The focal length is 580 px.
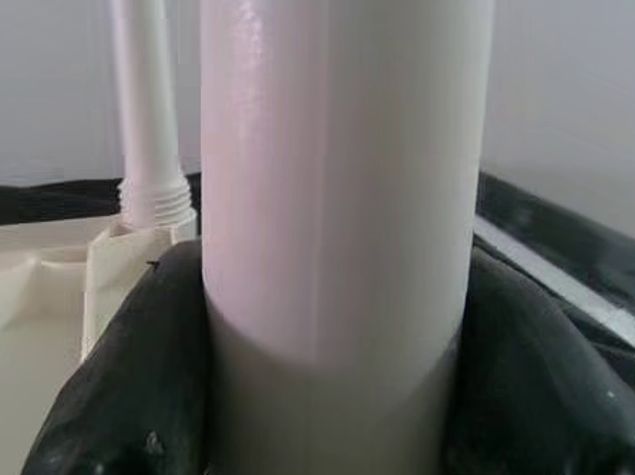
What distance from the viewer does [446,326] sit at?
0.070 metres

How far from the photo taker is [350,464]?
0.232 ft

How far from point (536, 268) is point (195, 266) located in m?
0.303

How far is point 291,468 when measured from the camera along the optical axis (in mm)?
72

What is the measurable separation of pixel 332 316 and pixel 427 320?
0.011 meters

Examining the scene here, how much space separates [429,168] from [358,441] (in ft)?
0.109

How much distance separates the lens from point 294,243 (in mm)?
64

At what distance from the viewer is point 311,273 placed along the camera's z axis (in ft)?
0.210

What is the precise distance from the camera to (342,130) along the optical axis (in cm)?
6.1

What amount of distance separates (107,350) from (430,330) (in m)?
0.037

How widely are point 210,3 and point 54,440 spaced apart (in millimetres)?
51

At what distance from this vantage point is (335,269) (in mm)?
64

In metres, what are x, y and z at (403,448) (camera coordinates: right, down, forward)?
(0.010, 0.026, 0.072)

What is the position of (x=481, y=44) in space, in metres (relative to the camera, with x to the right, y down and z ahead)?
(0.018, -0.022, 0.066)

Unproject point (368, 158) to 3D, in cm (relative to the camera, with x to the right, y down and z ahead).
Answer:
(0.5, -0.8, 6.2)

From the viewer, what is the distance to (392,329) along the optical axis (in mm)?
66

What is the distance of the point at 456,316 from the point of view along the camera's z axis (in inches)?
2.81
